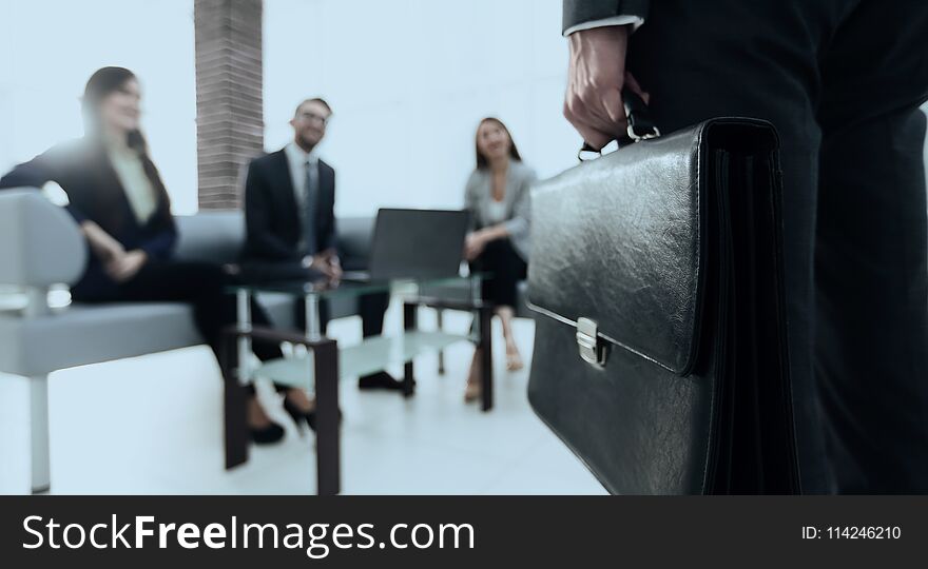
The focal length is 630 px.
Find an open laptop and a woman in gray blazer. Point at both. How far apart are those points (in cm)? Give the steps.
Open laptop: at (414, 244), depth ≈ 181.1 cm
Woman in gray blazer: at (498, 230), depth ≈ 238.6 cm
Gap across the image ≈ 28.5 cm
Depth gap = 238.6 − 181.1 = 57.5 cm
Distance = √(gap across the image² + depth gap²) = √(28.5² + 57.5²) = 64.2 cm
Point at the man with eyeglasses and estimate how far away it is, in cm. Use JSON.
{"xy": [302, 220], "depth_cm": 214.4}
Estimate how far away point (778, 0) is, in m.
0.75
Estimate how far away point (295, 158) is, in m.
2.12
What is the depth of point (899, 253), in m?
0.87
